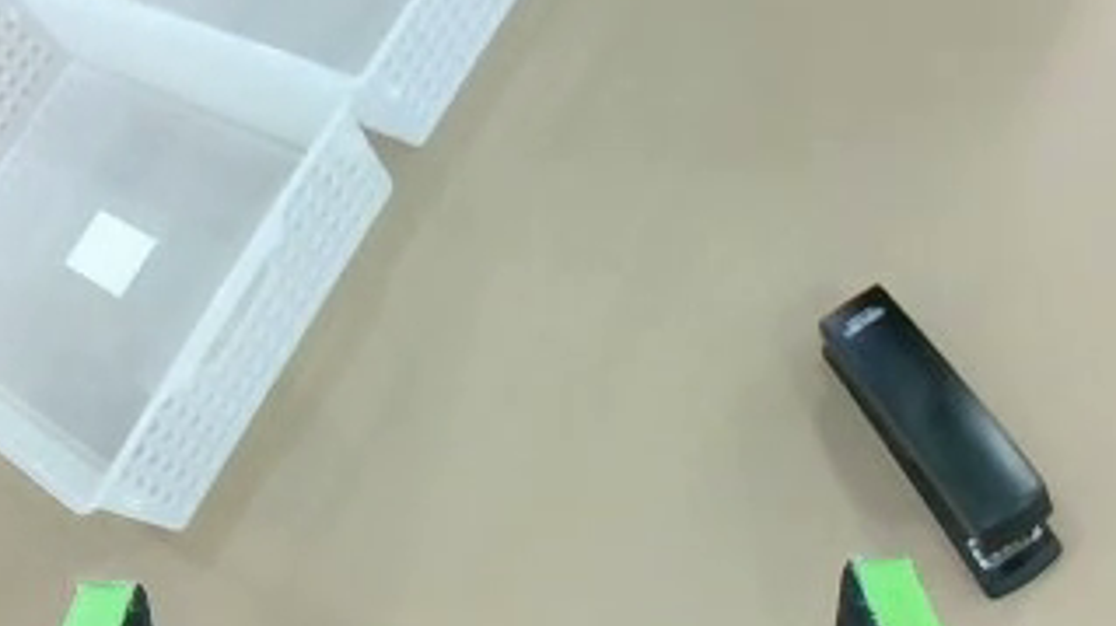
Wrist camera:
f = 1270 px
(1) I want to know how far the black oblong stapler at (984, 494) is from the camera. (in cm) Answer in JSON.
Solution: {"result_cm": 38.4}
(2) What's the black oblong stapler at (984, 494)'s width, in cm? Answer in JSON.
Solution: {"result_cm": 3.6}
